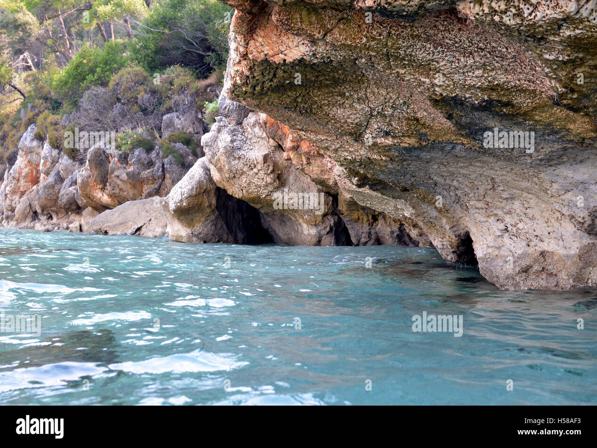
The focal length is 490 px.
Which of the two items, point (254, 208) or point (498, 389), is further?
point (254, 208)

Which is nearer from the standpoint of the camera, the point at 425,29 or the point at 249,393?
the point at 249,393

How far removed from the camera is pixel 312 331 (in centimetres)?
391

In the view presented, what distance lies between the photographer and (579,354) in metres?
3.34

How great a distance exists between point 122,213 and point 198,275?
9.01m

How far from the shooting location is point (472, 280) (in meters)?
6.51

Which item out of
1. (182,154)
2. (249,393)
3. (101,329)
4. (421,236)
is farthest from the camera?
(182,154)

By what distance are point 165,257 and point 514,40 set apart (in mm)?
6724

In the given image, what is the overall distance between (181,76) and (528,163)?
52.0 ft

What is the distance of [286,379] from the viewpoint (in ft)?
9.46

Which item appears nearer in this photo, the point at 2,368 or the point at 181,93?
the point at 2,368

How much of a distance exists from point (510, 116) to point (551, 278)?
2.20 meters

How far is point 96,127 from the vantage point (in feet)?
62.7

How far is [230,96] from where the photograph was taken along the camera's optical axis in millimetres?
5609

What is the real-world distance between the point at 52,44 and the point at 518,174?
107 feet

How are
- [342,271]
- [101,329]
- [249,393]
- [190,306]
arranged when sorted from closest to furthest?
[249,393] < [101,329] < [190,306] < [342,271]

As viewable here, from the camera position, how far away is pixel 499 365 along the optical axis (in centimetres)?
313

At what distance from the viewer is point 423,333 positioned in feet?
12.6

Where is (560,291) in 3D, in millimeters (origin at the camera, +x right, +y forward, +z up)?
(2911, 5391, -753)

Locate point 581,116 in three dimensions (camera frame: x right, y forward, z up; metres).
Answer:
(2.44, 4.19, 0.93)

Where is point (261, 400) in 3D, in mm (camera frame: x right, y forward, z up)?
(-199, 2609, -949)

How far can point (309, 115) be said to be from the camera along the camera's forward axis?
5598 millimetres

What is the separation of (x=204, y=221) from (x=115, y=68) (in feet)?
43.8
